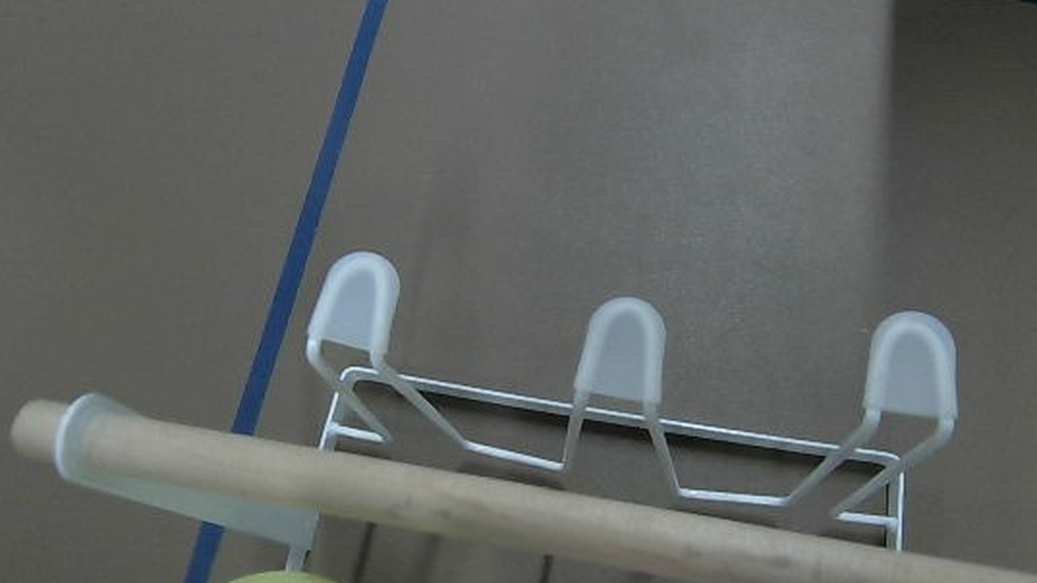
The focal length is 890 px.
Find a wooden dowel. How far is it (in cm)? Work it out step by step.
Pixel: (694, 547)
Edges: (590, 561), (601, 498)
Size in pixels = √((601 − 590)² + (561 − 498)²) = 64 px
Physical size ≈ 1.3 cm
Distance from the camera = focal length × physical size ÷ size in pixels = 890 × 1.3 ÷ 64 = 18.1 cm
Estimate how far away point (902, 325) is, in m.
0.21
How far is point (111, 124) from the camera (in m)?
0.43
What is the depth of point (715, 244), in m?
0.39
